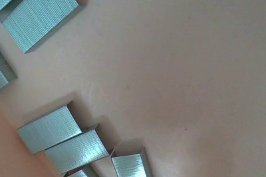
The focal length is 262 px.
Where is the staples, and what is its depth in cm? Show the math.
Pixel: (78, 151)
Opposite edges: (70, 139), (83, 166)
Span in pixels = sqrt((83 - 70)**2 + (166 - 139)**2) = 30 px
True span ~ 1.3 cm
Distance = focal length * true span / span in pixels = 262 * 1.3 / 30 = 11.4 cm
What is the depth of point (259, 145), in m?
0.098
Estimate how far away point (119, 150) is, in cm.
11.1
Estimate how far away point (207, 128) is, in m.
0.099
